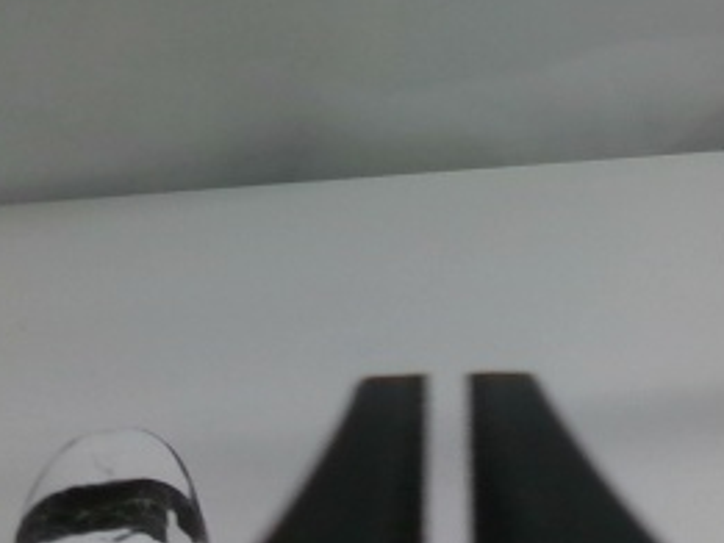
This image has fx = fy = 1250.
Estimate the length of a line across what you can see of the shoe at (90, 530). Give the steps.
Physical span ≈ 4.8 cm
Edge pixels: (18, 530), (206, 530)
Span in pixels = 206 - 18 = 188 px
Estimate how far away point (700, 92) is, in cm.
63.4
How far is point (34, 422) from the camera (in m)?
0.43
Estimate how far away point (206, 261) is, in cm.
52.9
